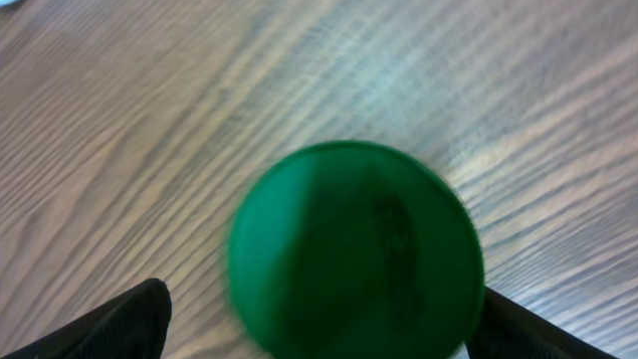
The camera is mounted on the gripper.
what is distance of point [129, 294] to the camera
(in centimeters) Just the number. 8.1
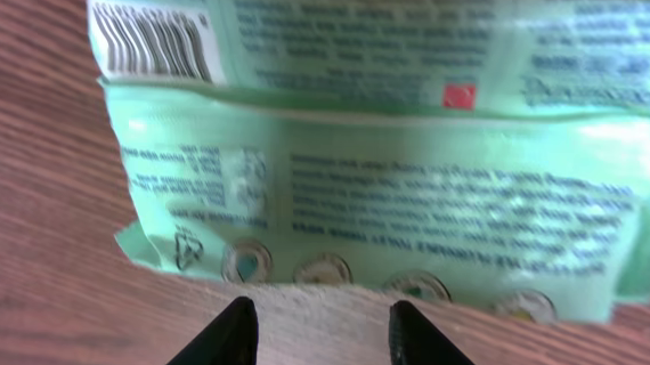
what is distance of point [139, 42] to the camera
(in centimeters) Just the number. 7.5
